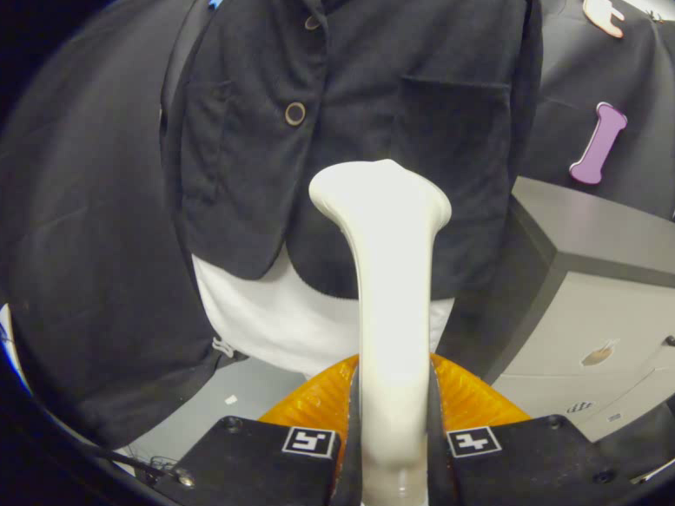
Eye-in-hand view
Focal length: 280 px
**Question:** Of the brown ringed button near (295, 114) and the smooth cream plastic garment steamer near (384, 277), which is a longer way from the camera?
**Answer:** brown ringed button

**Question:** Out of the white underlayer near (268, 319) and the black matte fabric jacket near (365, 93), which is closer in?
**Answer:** black matte fabric jacket

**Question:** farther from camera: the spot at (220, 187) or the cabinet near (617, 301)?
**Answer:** spot at (220, 187)

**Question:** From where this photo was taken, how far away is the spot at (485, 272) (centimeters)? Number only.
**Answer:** 24.5

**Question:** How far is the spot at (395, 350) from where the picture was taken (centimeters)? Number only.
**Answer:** 11.1

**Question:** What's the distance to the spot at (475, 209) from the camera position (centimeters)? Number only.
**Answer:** 22.3

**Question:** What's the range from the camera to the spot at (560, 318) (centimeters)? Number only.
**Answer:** 16.9

